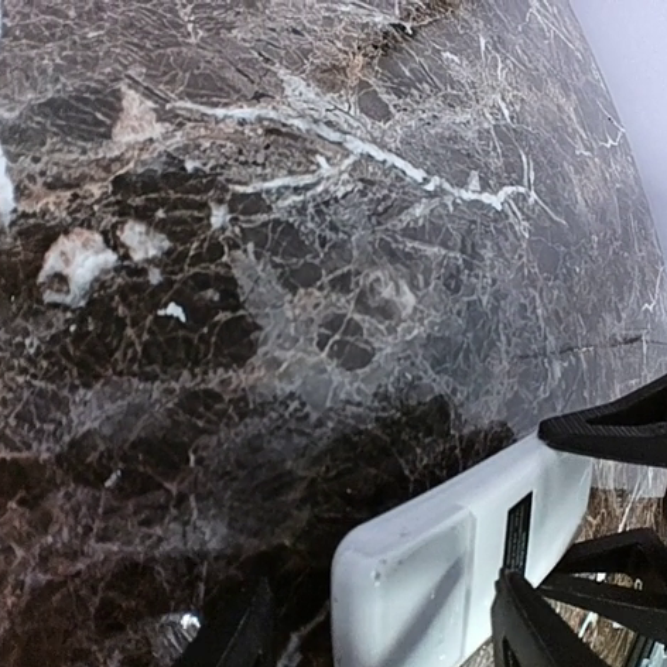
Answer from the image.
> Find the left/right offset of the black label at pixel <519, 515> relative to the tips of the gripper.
Right by 0.038 m.
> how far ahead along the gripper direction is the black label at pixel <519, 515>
Around 0.033 m.
